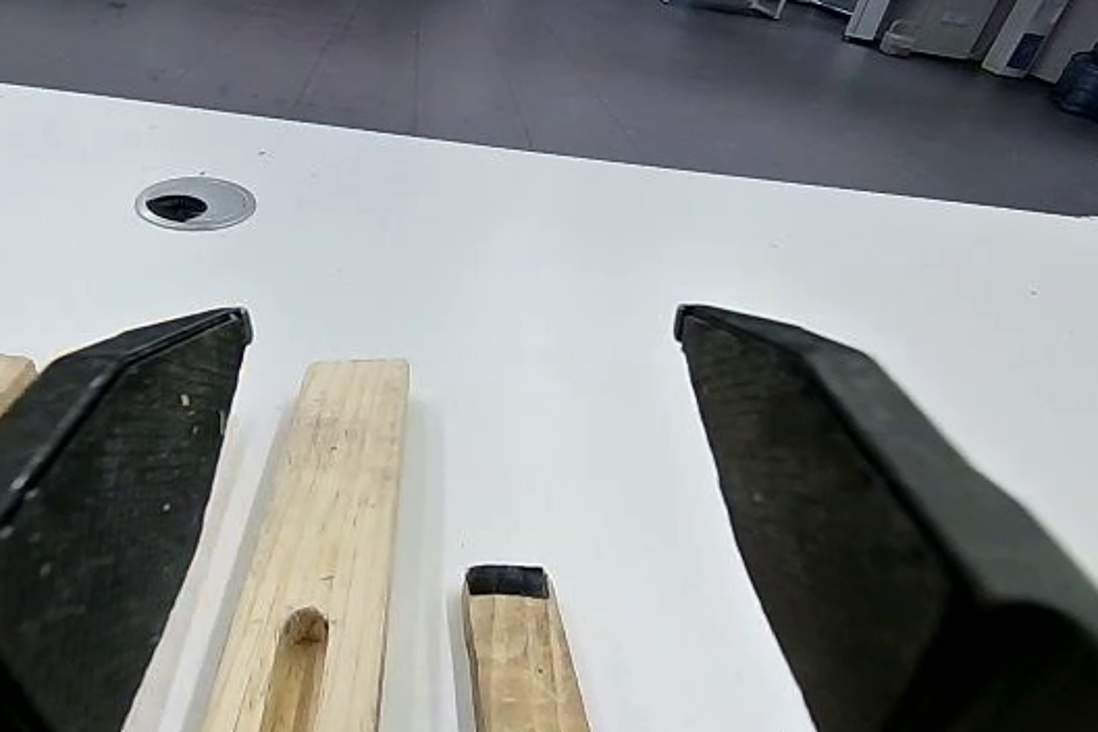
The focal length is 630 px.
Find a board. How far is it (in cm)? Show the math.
Pixel: (304, 647)
Opposite edges: (255, 548), (391, 561)
Span in the image = sqrt((391 - 255)^2 + (561 - 548)^2) = 137 px
Real span: about 3.5 cm
Distance = focal length * real span / span in the image = 630 * 3.5 / 137 = 16.1 cm
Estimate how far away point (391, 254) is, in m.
0.325
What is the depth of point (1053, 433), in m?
0.284
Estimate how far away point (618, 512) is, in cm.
21.3
